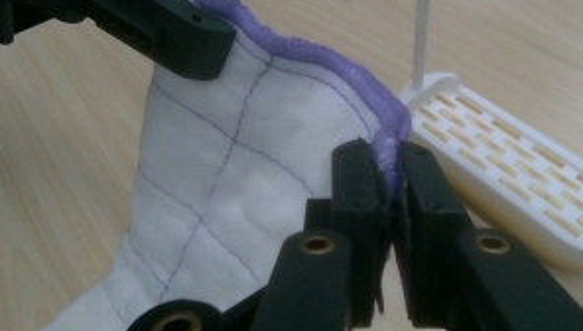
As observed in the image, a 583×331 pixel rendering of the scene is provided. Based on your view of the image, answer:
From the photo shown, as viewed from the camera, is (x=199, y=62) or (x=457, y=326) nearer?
(x=457, y=326)

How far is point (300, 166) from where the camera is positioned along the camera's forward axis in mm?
131

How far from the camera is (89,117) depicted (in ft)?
1.147

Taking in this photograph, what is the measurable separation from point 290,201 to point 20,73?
355 millimetres

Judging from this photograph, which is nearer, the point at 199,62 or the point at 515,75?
the point at 199,62

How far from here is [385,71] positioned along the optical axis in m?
0.340

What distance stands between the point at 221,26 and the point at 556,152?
0.753 feet

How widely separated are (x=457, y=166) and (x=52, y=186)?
0.893ft

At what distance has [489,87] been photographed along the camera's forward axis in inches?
12.35

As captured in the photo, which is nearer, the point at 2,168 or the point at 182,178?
the point at 182,178

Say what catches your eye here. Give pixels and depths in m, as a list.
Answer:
- rack (534, 178): 0.249 m
- cloth (239, 176): 0.158 m

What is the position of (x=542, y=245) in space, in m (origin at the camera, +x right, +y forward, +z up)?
(0.139, 0.225, -0.045)

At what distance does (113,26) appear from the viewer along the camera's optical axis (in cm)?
13.1

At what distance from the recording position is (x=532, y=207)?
0.226m

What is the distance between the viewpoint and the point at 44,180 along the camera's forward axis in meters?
0.317

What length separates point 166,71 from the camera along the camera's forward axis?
146 mm

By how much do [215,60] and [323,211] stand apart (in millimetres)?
67

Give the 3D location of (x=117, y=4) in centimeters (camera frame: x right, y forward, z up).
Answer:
(-5.0, 12.8, 4.7)
